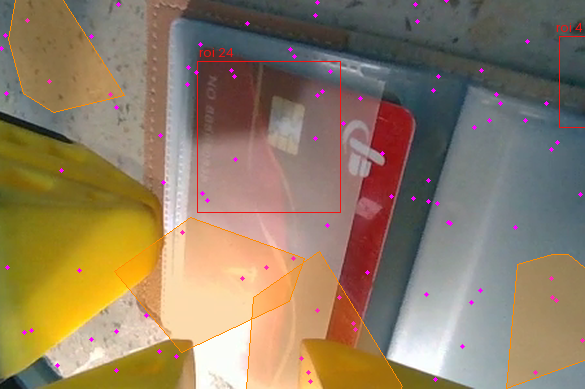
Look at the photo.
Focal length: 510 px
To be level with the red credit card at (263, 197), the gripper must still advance 3.2 centimeters.
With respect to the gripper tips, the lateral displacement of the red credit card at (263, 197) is 0.4 centimeters right.
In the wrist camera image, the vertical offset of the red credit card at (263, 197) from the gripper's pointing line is 1.8 centimeters up.
